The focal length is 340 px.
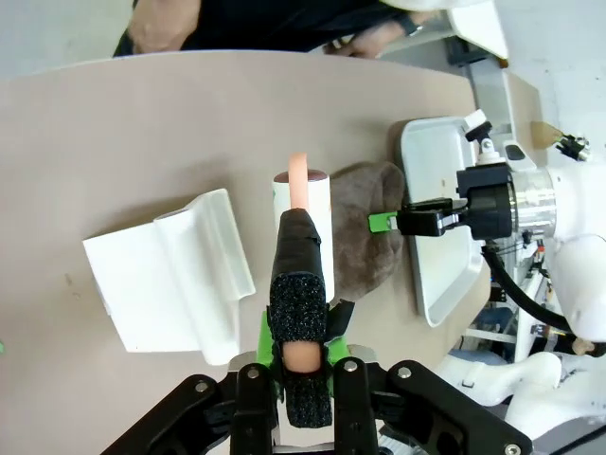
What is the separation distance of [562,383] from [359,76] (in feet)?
2.87

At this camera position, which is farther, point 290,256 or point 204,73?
point 204,73

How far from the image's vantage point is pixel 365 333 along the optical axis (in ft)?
1.60

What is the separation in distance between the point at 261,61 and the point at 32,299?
32.2 cm

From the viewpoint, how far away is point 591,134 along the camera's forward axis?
98.60 inches

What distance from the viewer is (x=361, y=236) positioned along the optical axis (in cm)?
41.4

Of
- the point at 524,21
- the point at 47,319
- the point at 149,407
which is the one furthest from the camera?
the point at 524,21

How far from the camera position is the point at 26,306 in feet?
0.65

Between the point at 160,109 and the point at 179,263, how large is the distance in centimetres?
15.5

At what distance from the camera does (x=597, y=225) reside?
0.892 feet

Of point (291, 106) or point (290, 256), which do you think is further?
point (291, 106)

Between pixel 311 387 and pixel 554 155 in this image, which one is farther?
pixel 554 155

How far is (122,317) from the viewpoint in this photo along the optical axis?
0.810ft

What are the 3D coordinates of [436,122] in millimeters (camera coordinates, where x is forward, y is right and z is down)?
(578, 235, -227)

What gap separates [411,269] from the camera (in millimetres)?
568

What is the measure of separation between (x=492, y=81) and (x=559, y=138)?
1.91 m

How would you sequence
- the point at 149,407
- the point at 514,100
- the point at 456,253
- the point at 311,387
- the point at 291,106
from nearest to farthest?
the point at 311,387, the point at 149,407, the point at 291,106, the point at 456,253, the point at 514,100

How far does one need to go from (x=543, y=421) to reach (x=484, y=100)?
3.79 m

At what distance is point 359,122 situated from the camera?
45.3 cm

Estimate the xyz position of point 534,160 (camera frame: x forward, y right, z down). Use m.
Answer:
(1.921, 1.523, -0.571)

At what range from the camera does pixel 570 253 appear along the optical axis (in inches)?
11.61

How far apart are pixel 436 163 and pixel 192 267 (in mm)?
547

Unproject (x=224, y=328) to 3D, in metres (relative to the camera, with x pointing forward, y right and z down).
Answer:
(0.225, -0.058, 0.057)
